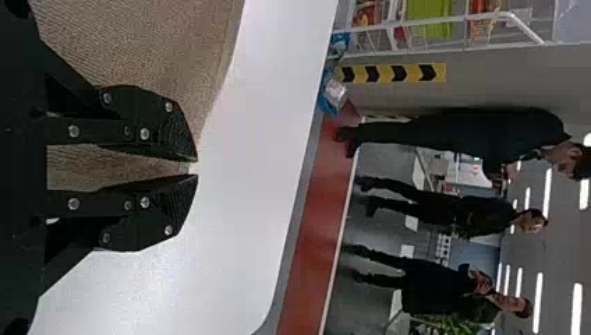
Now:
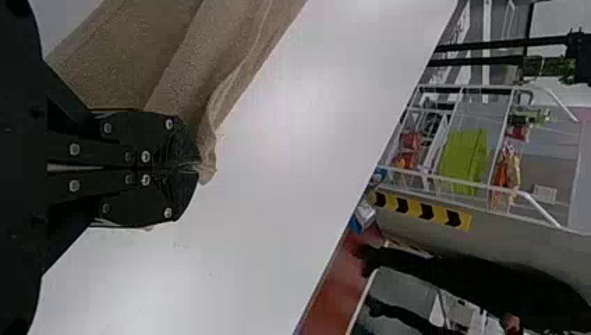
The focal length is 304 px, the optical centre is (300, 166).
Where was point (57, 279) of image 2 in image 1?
out of view
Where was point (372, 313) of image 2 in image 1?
[364, 188]
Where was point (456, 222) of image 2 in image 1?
[431, 75]
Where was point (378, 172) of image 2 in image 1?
[340, 38]
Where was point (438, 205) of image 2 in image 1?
[409, 63]
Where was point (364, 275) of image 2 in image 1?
[348, 156]
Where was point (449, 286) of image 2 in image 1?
[430, 142]
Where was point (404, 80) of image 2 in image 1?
out of view
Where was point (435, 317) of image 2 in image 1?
[417, 176]
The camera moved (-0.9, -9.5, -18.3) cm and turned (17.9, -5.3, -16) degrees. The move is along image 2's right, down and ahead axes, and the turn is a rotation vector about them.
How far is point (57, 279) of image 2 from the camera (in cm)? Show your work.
Match in image 1: out of view, so can't triangulate
Depth ≈ 24.3 cm
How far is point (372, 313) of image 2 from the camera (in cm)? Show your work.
Match in image 1: (364, 188)
Lens distortion: small
With the camera's turn undone = (364, 188) rotated by (-17.9, 5.3, 16) degrees = (377, 313)
Shift in x = 377 − 372 = 5 px, too small to triangulate
Depth ≈ 316.5 cm
